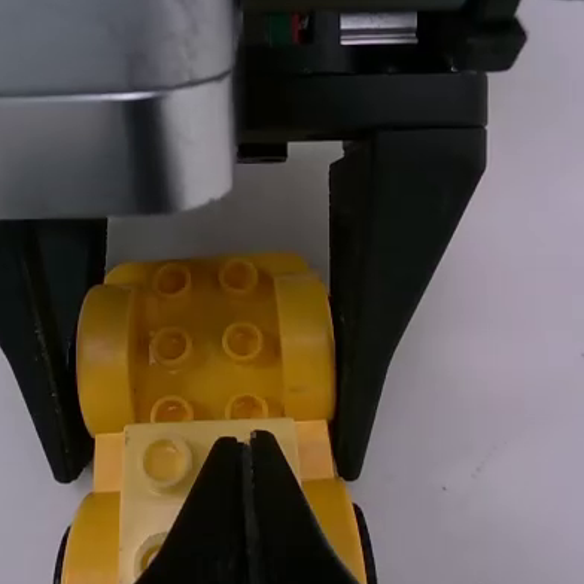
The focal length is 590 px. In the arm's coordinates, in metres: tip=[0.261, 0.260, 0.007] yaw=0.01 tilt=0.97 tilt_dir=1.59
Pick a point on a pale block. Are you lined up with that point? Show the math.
Pale block: at (152, 505)
Going straight down, the gripper lands at: (248, 503)
Error right in the image ≈ -0.016 m
Error up in the image ≈ -0.005 m
Image right, in the arm's axes = (cos(yaw), sin(yaw)) = (cos(0.01), sin(0.01)) = (1.000, 0.010)
Image up, in the arm's axes = (-sin(yaw), cos(yaw)) = (-0.010, 1.000)
Move = error right * image right + error up * image up = -0.016 * (1.000, 0.010) + (-0.005) * (-0.010, 1.000) = (-0.016, -0.005) m
New position = tip + move = (0.261, 0.260) + (-0.016, -0.005) = (0.245, 0.255) m
Distance to move = sqrt((-0.016)^2 + (-0.005)^2) = 0.017 m
Lined up (within 0.02 m)? 0.017 < 0.02, so yes
